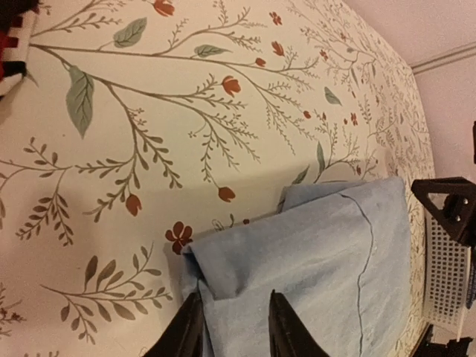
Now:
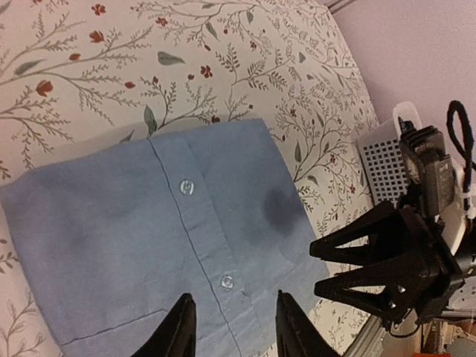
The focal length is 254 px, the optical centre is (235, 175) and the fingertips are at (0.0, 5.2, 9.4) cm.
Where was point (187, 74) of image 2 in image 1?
[343, 118]
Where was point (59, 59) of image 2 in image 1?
[245, 57]
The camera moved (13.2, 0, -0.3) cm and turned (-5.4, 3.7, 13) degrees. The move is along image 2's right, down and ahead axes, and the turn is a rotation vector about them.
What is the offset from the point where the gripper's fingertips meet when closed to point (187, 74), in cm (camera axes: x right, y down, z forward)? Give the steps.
Match in image 1: (343, 118)
Lens distortion: too large to triangulate
Depth: about 25.3 cm
Right of the camera: about -5.2 cm
Down from the camera: about -10.7 cm
Offset = (right, down, depth) - fingertips = (-5.2, -10.7, 25.3) - (0.0, 5.2, 9.4) = (-5.2, -15.9, 15.9) cm
Is that point where the fingertips would close? no
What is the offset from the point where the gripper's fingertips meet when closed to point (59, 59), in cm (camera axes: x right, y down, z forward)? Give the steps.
Match in image 1: (245, 57)
Lens distortion: too large to triangulate
Depth: about 17.3 cm
Right of the camera: about -15.8 cm
Down from the camera: about -10.4 cm
Offset = (right, down, depth) - fingertips = (-15.8, -10.4, 17.3) - (0.0, 5.2, 9.4) = (-15.8, -15.6, 7.9) cm
Is that point where the fingertips would close? no
